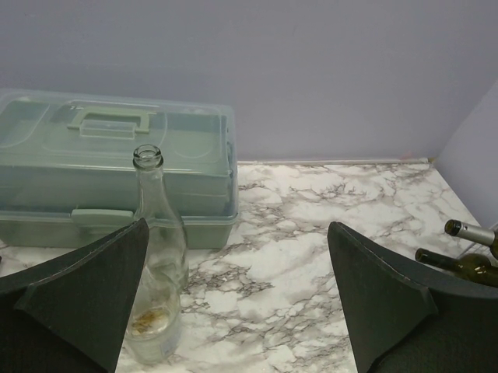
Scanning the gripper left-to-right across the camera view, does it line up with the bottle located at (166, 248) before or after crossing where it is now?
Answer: before
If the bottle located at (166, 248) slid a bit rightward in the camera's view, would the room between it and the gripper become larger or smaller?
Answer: smaller
